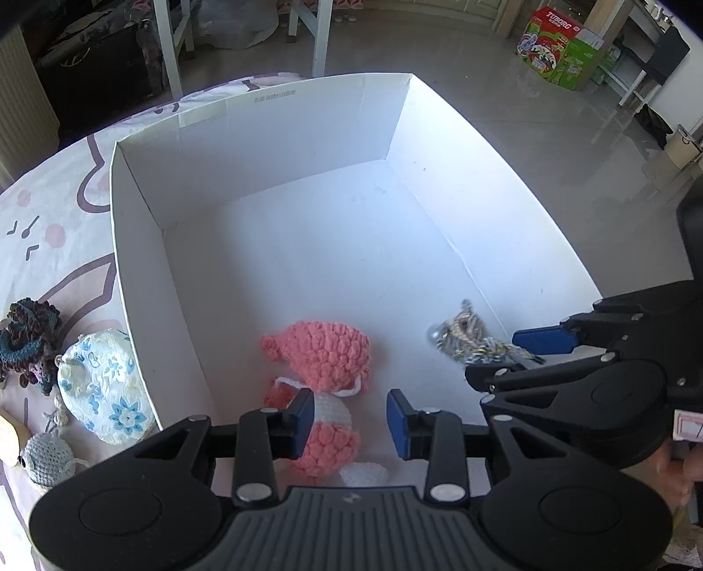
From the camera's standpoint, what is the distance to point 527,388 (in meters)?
0.13

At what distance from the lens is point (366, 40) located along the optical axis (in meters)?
0.81

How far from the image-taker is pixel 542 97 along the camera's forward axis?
87.9 centimetres

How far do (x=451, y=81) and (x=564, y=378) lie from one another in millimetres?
1022

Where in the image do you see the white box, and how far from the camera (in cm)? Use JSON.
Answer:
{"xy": [144, 272], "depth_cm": 17.5}

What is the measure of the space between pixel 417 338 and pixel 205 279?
18.7cm

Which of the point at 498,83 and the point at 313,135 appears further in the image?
the point at 498,83

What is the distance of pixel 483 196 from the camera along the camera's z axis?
24.3cm

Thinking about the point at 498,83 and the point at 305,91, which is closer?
the point at 305,91

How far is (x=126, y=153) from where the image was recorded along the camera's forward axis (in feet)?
0.58

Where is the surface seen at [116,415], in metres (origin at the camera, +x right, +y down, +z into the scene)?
(-0.175, 0.071, 0.191)

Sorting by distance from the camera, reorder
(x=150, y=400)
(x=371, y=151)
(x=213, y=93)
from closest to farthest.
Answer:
1. (x=150, y=400)
2. (x=371, y=151)
3. (x=213, y=93)

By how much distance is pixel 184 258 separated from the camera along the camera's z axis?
26.5cm

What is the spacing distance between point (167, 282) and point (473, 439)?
0.794 ft

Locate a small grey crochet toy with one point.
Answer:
(46, 456)

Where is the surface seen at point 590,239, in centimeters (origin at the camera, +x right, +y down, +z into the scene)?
(57.3, -19.4, 61.2)

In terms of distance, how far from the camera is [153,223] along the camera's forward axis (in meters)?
0.24

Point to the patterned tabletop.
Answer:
(52, 207)

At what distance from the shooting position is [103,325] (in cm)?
23.3

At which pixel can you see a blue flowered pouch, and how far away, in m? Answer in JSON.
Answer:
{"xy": [106, 386], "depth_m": 0.193}
